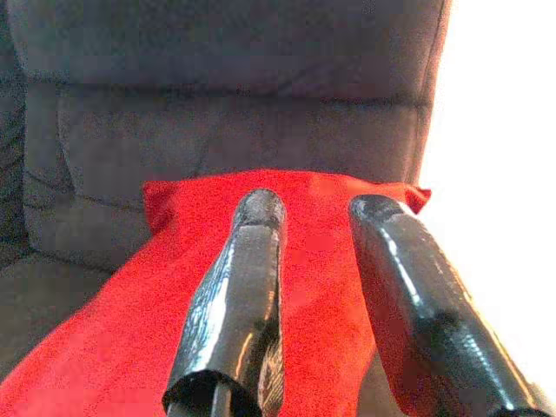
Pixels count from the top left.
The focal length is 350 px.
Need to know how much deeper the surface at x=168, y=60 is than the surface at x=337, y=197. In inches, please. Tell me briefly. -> 4.6 inches behind.
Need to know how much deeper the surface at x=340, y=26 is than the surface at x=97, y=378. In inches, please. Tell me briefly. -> 4.9 inches behind.
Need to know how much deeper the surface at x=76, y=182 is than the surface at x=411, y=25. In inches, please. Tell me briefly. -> 7.3 inches behind.
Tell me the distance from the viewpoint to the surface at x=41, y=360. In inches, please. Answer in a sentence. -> It's 12.5 inches away.
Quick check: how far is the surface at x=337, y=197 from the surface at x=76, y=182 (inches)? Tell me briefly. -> 17.4 inches
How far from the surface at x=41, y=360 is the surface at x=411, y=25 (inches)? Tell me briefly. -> Somewhere around 19.6 inches.
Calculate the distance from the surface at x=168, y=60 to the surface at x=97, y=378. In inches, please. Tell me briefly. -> 15.2 inches or so.
